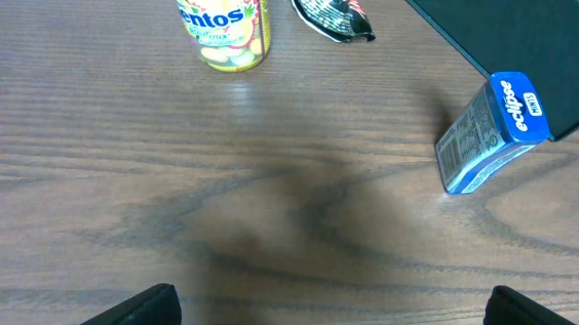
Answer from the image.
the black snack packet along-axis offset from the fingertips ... 213 mm
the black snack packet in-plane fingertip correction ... 4 mm right / 76 mm up
